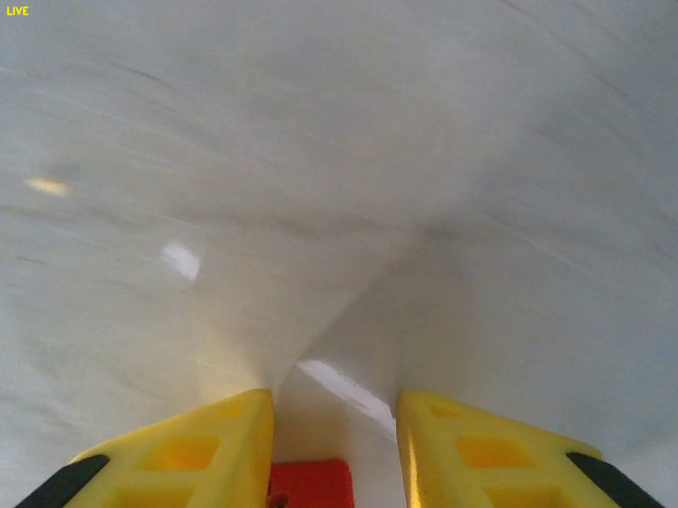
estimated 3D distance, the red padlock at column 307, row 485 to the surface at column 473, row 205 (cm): 7.1
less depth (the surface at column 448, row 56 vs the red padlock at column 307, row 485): surface at column 448, row 56
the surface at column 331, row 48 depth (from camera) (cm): 7.0
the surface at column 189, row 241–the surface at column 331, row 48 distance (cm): 4.4
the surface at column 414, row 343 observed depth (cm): 9.0
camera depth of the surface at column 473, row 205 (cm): 7.9
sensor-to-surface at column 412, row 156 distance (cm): 7.6
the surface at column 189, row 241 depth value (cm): 8.1
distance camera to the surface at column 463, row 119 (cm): 7.4
